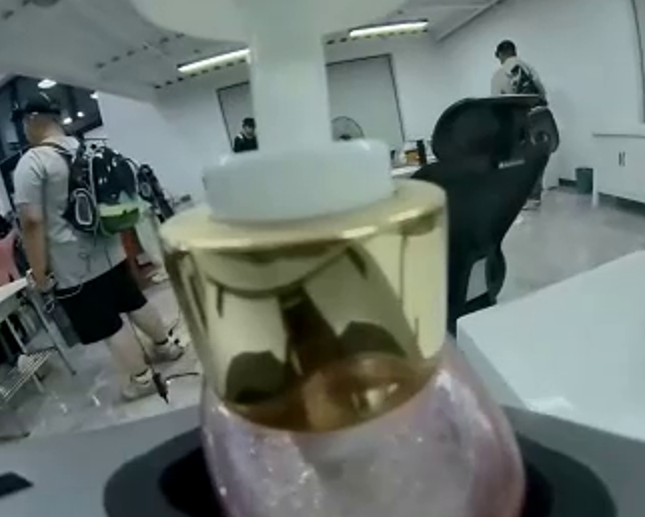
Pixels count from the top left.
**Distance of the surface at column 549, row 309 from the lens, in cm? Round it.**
59 centimetres

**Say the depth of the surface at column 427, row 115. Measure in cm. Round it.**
528 centimetres

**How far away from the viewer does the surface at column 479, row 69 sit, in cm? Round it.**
407 centimetres

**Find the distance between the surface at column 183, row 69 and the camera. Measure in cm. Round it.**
358 centimetres

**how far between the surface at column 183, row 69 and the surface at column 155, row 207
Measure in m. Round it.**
2.11 metres

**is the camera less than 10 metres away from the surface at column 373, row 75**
Yep

